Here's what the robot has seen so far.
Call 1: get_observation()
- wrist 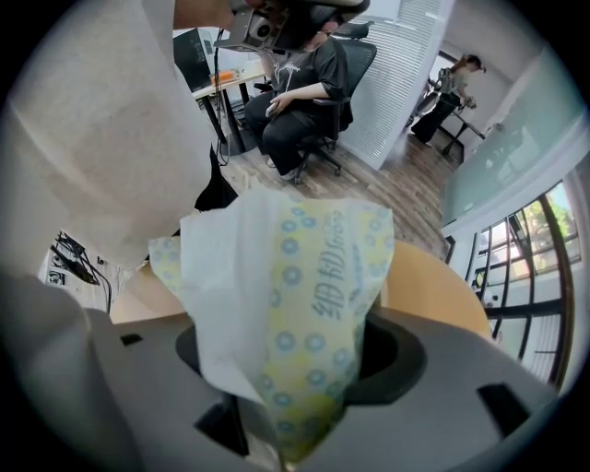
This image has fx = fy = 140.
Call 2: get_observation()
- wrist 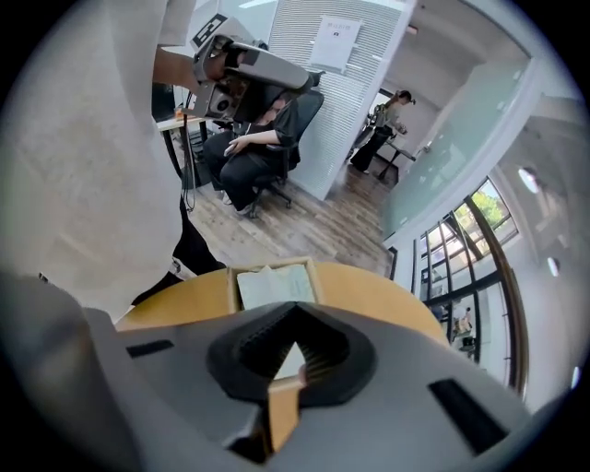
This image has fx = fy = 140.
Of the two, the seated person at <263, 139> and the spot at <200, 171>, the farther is the spot at <200, 171>.
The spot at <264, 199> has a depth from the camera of 1.5 m.
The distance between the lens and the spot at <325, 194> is 1.6 m.
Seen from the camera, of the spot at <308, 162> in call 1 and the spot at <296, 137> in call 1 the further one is the spot at <308, 162> in call 1.
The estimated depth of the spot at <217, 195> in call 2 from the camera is 1.4 m.
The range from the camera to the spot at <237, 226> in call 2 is 1.2 m.
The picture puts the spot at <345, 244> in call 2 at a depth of 1.3 m.
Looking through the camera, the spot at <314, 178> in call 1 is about 1.2 m away.
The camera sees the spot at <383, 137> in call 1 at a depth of 1.0 m.
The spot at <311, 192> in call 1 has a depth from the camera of 1.2 m.
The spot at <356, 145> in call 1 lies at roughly 1.2 m from the camera.
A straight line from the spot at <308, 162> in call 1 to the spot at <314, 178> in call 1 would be 0.2 m long.
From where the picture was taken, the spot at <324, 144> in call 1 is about 1.3 m away.
